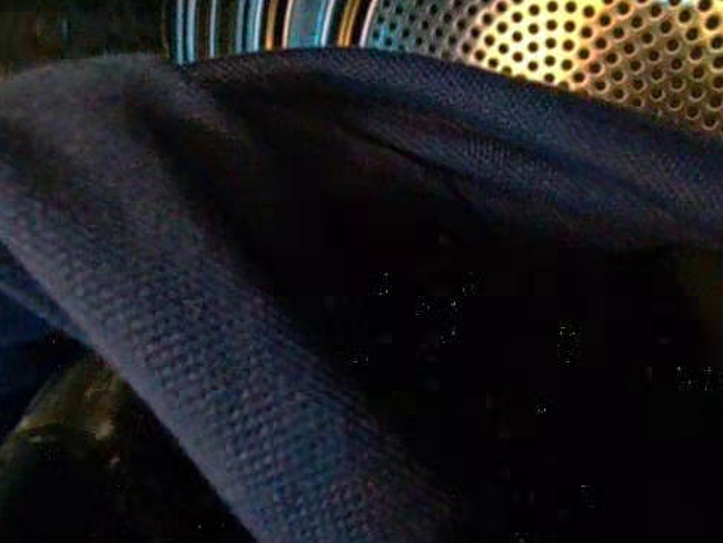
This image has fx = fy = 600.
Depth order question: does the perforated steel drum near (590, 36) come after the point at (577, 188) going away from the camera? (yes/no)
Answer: yes
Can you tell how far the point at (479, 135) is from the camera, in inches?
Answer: 3.0in
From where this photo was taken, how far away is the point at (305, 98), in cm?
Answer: 7.7cm
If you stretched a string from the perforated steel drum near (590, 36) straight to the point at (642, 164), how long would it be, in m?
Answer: 0.398m
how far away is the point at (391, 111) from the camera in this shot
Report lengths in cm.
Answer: 7.8cm
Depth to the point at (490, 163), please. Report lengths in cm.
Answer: 7.7cm
